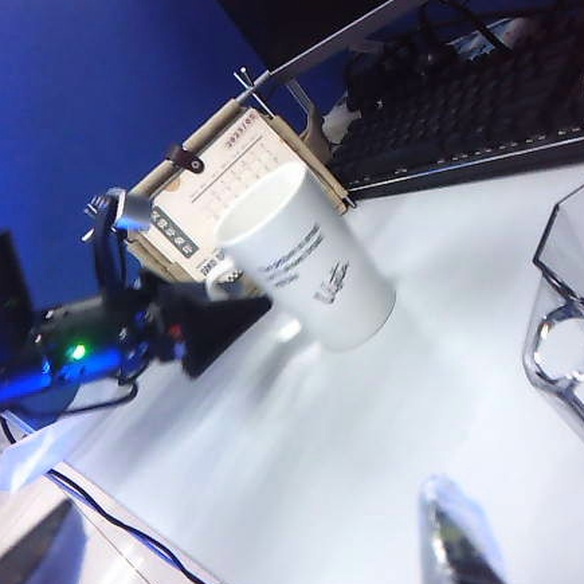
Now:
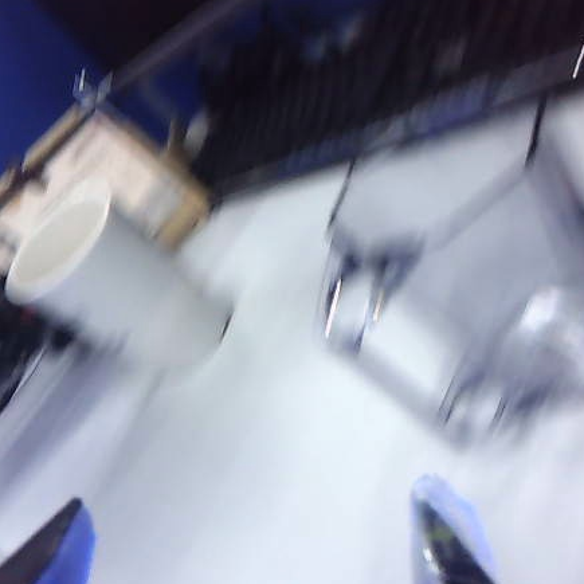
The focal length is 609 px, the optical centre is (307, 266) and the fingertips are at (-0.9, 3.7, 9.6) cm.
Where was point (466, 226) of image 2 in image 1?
out of view
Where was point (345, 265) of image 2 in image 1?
[555, 307]
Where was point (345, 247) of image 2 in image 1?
[559, 292]
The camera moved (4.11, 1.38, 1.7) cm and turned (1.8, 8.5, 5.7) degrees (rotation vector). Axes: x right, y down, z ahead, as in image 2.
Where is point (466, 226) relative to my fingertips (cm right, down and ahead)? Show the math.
In image 1: out of view, so can't triangulate
Depth ≈ 17.6 cm
Right of the camera = (x − centre x) × depth ÷ focal length = (466 − 307) × 17.6 ÷ 609 = 4.6 cm
Down from the camera = (y − centre y) × depth ÷ focal length = (226 − 266) × 17.6 ÷ 609 = -1.2 cm
Offset = (right, down, depth) − fingertips = (4.6, -1.2, 17.6) − (-0.9, 3.7, 9.6) = (5.5, -4.9, 8.0) cm
Between the fingers? no
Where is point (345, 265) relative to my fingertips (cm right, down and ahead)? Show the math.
In image 1: (555, 307)
Lens distortion: small
Corrected for the turn = (555, 307) rotated by (-1.8, -8.5, -5.7) degrees = (459, 304)
Disparity in x = 459 − 345 = 114 px
Pixels from centre = 459 − 307 = 152 px
Depth = (focal length × move right − pixels from centre × move ahead) ÷ disparity = (609 × 4.11 − 152 × 1.7) ÷ 114 = (2502.99 − 258.4) ÷ 114 = 2244.59 ÷ 114 = 19.7 cm
Right of the camera = (x − centre x) × depth ÷ focal length = (345 − 307) × 19.7 ÷ 609 = 1.2 cm
Down from the camera = (y − centre y) × depth ÷ focal length = (265 − 266) × 19.7 ÷ 609 = 0.0 cm
Offset = (right, down, depth) − fingertips = (1.2, 0.0, 19.7) − (-0.9, 3.7, 9.6) = (2.1, -3.7, 10.1) cm
Between the fingers? no
